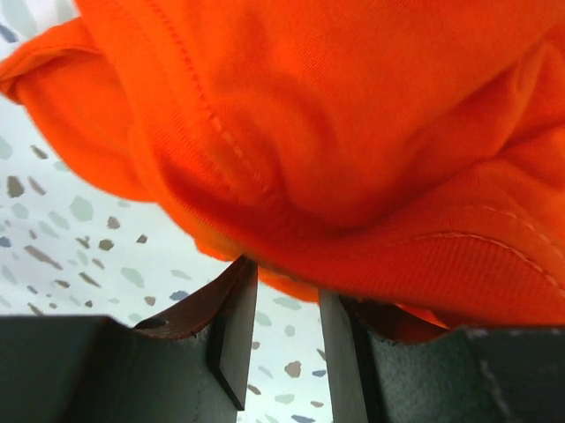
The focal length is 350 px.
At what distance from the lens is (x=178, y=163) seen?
0.312ft

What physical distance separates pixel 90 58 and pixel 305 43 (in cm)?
10.5

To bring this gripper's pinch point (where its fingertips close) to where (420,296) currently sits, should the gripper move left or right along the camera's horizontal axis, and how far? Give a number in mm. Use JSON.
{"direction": "right", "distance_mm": 32}

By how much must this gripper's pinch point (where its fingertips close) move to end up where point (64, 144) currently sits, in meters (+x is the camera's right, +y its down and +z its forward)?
(-0.105, -0.052, 0.013)

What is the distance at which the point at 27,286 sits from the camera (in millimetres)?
285

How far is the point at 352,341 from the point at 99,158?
0.145 m

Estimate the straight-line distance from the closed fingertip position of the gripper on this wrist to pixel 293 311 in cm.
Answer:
7.7

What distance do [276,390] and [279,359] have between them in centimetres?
4.2

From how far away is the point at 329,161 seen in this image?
91 mm

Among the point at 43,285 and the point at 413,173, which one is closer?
the point at 413,173

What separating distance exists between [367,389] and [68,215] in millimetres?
228

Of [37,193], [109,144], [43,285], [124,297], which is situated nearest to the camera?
[109,144]

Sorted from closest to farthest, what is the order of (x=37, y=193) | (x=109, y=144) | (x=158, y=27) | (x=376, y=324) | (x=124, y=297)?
(x=376, y=324), (x=158, y=27), (x=109, y=144), (x=37, y=193), (x=124, y=297)

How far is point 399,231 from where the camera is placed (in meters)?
0.090

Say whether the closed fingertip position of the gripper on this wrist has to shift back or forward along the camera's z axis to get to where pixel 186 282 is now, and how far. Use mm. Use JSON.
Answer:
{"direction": "forward", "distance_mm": 78}

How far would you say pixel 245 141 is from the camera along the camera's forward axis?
9.0 centimetres

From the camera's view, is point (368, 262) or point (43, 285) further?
point (43, 285)

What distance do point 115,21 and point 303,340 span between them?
0.197 m

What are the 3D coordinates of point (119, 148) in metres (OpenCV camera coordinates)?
(-0.075, -0.030, 0.152)

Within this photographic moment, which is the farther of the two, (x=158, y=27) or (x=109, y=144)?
(x=109, y=144)

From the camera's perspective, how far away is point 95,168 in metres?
0.161

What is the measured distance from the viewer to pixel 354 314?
0.079m

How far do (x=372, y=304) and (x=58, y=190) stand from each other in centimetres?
21.0

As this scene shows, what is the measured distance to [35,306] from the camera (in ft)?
0.982

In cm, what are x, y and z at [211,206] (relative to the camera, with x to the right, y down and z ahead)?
(-2.1, -0.3, 9.5)

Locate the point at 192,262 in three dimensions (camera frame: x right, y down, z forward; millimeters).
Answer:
(-61, 28, 215)

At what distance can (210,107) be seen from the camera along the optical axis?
89 millimetres
